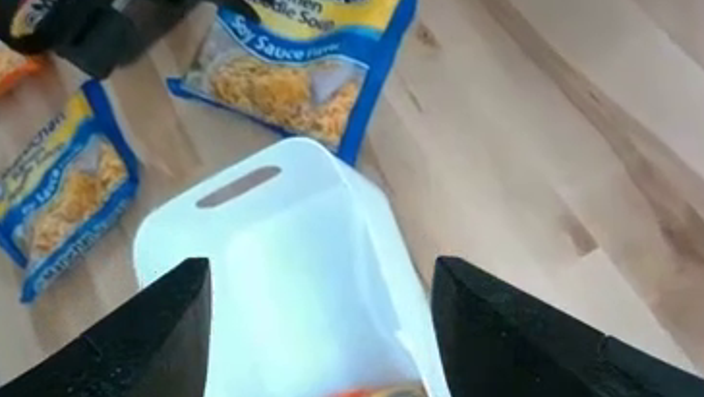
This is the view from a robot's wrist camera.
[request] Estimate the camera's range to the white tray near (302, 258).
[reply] Approx. 0.397 meters
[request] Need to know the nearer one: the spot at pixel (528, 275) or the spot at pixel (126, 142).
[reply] The spot at pixel (528, 275)
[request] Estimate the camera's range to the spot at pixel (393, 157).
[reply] Approx. 0.385 meters
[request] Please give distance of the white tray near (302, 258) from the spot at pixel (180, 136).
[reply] Approx. 0.140 meters
